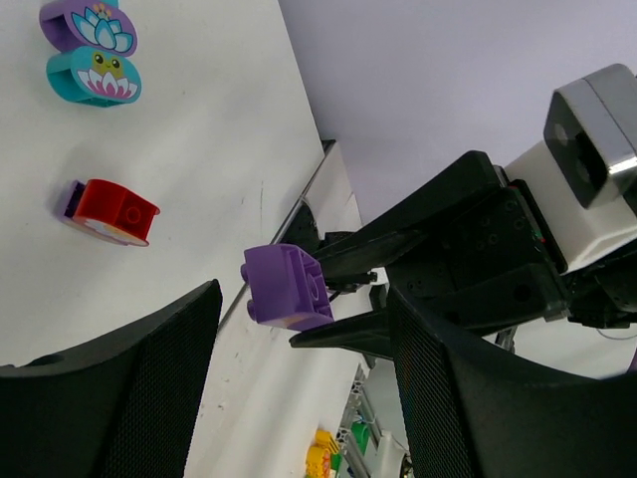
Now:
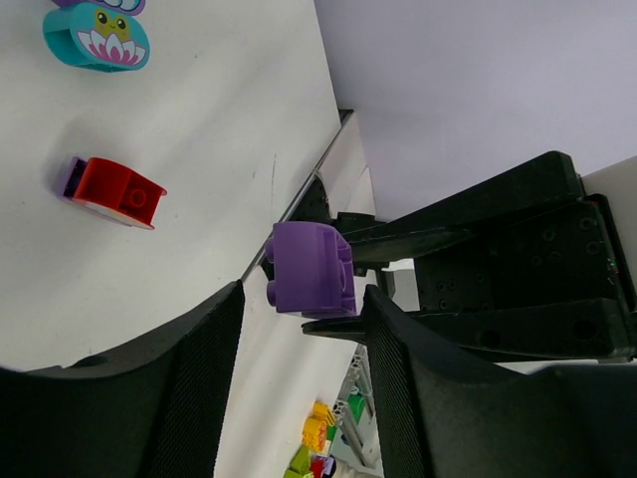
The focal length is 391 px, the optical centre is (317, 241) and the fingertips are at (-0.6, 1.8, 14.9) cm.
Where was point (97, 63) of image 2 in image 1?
[94, 97]
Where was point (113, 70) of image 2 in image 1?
[109, 104]
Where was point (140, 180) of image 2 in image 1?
[135, 199]
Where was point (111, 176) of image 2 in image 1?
[108, 195]
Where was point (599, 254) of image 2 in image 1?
[524, 228]
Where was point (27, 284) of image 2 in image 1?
[29, 300]
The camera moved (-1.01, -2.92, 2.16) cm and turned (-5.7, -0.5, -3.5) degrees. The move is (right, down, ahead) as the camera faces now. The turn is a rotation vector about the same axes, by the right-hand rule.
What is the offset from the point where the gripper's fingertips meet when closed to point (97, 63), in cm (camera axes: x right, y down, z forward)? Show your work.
In image 1: (94, 97)
Lens distortion: small
With the camera's turn undone = (94, 97) rotated by (5.7, 0.5, 3.5) degrees = (99, 38)
Parallax in y = 38 - 63 = -25 px
Pixels from centre = 38 - 241 = -203 px
Depth = (focal length · move down - pixels from centre · move ahead) / parallax = (391 · (-2.92) - (-203) · 2.16) / (-25) = (-1141.72 - (-438.48)) / (-25) = -703.24 / (-25) = 28.1 cm
Right of the camera ≈ -16.1 cm
Down from the camera ≈ -13.0 cm
Offset = (right, down, depth) - fingertips = (-16.1, -13.0, 28.1) - (-0.6, 1.8, 14.9) = (-15.5, -14.8, 13.2) cm
Between the fingers? no
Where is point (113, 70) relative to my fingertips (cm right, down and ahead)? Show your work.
In image 1: (109, 104)
Lens distortion: small
With the camera's turn undone = (109, 104) rotated by (5.7, 0.5, 3.5) degrees = (115, 46)
Parallax in y = 46 - 70 = -24 px
Pixels from centre = 46 - 241 = -195 px
Depth = (focal length · move down - pixels from centre · move ahead) / parallax = (391 · (-2.92) - (-195) · 2.16) / (-24) = (-1141.72 - (-421.2)) / (-24) = -720.52 / (-24) = 30.0 cm
Right of the camera ≈ -15.8 cm
Down from the camera ≈ -13.3 cm
Offset = (right, down, depth) - fingertips = (-15.8, -13.3, 30.0) - (-0.6, 1.8, 14.9) = (-15.2, -15.1, 15.1) cm
Between the fingers? no
